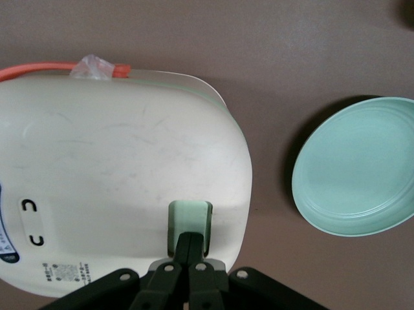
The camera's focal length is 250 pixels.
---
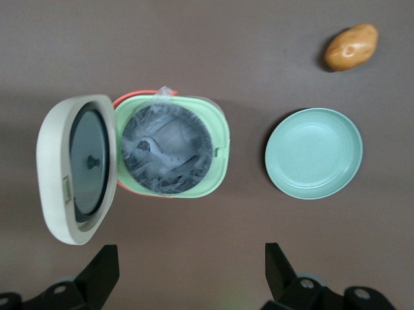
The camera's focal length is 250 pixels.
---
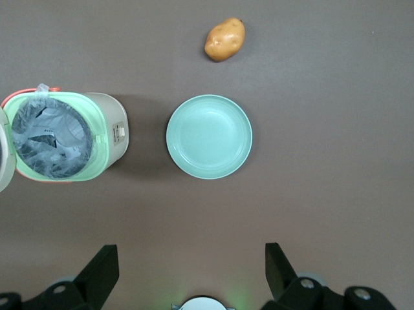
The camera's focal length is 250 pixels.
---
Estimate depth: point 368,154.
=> Somewhere near 603 mm.
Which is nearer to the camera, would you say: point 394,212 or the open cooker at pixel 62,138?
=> It looks like the open cooker at pixel 62,138 is nearer.
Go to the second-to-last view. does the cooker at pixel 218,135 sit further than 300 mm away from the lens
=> Yes.
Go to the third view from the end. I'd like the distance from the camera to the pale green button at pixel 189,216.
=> I'd say 148 mm.
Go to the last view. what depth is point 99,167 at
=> 447 mm, roughly.
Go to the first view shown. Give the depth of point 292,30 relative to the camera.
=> It's 277 mm away.
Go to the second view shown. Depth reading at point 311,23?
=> About 477 mm.
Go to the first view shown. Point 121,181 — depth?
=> It's about 137 mm away.
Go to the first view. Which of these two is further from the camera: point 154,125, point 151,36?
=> It would be point 151,36.
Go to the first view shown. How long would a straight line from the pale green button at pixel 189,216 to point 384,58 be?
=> That's roughly 300 mm.
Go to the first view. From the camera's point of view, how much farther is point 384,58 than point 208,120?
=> Estimated 152 mm.
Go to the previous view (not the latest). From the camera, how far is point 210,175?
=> About 390 mm.
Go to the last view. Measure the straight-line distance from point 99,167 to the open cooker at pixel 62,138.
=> 79 mm or so.
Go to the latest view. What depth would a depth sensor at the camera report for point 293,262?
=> I'd estimate 681 mm.
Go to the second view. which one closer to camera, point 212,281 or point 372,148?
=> Looks like point 372,148.
